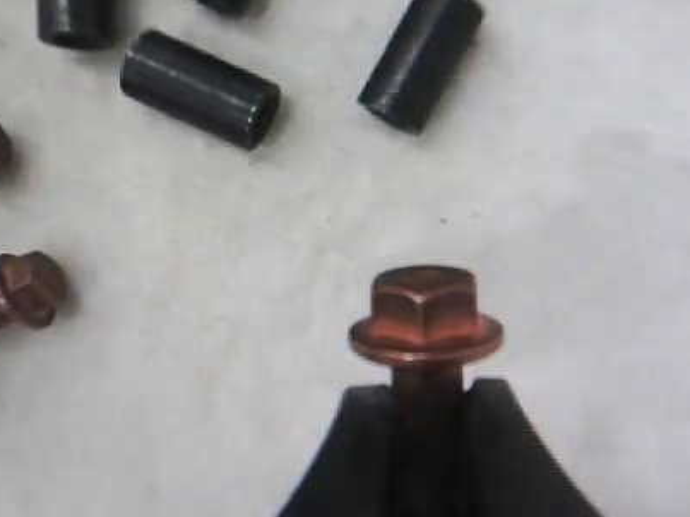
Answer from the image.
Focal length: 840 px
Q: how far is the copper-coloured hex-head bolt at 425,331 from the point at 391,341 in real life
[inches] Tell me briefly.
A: The point at 391,341 and the copper-coloured hex-head bolt at 425,331 are 0.2 in apart.
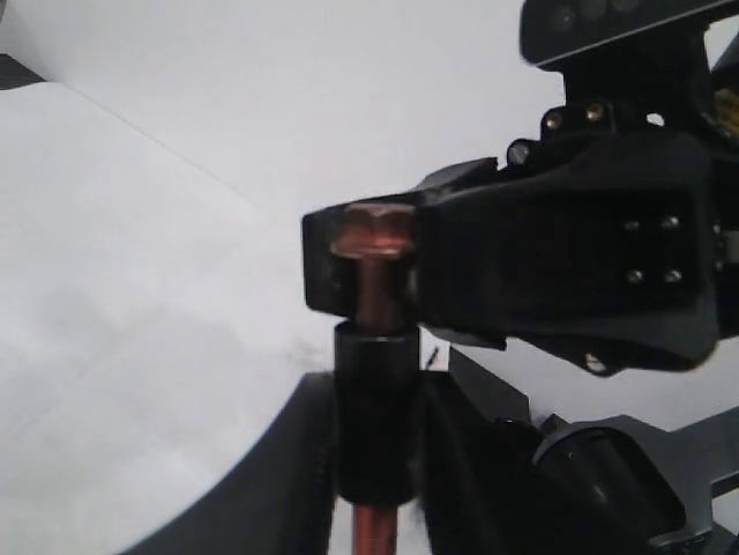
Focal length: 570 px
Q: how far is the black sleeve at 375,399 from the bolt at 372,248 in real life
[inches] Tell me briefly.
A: The bolt at 372,248 and the black sleeve at 375,399 are 1.1 in apart.
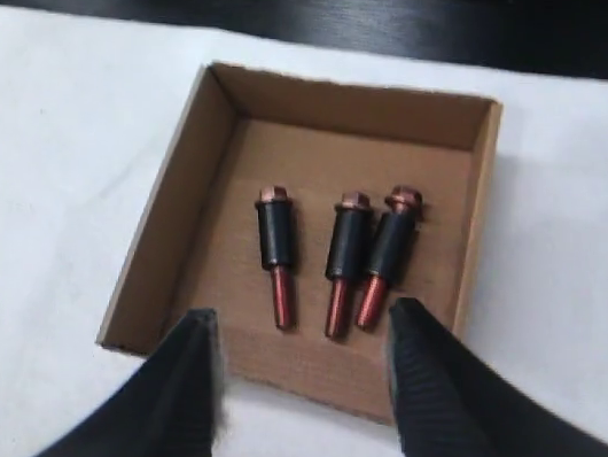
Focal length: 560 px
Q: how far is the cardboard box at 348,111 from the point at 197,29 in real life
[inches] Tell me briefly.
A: The point at 197,29 and the cardboard box at 348,111 are 5.2 in apart.
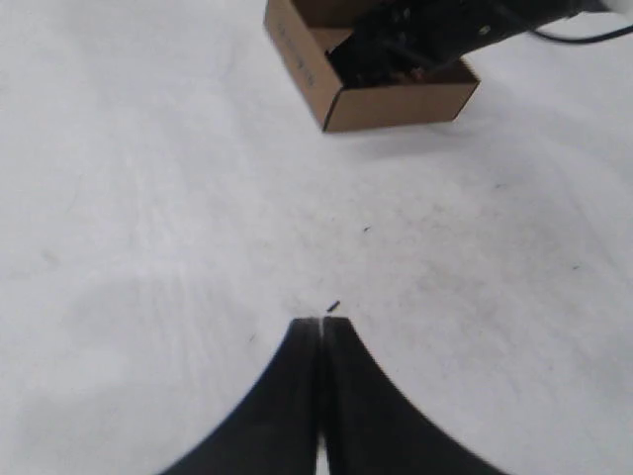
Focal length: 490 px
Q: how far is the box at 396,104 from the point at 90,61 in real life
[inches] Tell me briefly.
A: The point at 90,61 and the box at 396,104 are 9.2 in apart.
